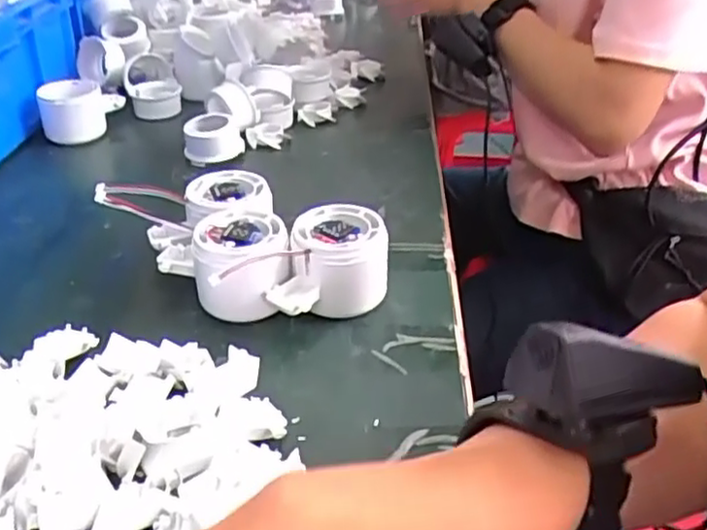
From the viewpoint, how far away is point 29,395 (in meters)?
0.341

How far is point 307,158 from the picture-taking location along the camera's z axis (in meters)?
0.631

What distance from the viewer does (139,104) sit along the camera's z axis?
0.691 meters

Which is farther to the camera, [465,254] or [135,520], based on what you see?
[465,254]

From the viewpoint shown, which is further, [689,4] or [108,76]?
[108,76]

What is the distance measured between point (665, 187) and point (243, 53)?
475 mm

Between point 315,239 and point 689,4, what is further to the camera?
point 689,4

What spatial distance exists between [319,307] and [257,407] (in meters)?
0.090

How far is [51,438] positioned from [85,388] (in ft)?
0.128

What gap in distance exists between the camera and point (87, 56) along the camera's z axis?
28.35 inches

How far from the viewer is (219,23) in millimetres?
751

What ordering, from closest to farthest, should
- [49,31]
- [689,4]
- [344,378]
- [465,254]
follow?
[344,378], [689,4], [49,31], [465,254]

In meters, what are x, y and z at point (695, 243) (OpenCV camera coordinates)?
(0.339, -0.022, 0.705)

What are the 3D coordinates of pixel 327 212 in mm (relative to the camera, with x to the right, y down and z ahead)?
(-16, -33, 427)

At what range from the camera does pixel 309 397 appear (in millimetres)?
365

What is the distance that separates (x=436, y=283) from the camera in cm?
45.5

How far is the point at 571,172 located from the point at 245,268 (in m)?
0.495

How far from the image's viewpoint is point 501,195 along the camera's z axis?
1061mm

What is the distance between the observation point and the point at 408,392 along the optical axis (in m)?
0.369

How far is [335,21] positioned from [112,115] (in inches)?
17.94

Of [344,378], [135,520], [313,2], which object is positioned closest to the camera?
[135,520]

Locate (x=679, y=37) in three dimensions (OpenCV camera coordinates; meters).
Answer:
(0.276, -0.194, 0.602)

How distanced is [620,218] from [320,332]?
47.3 centimetres
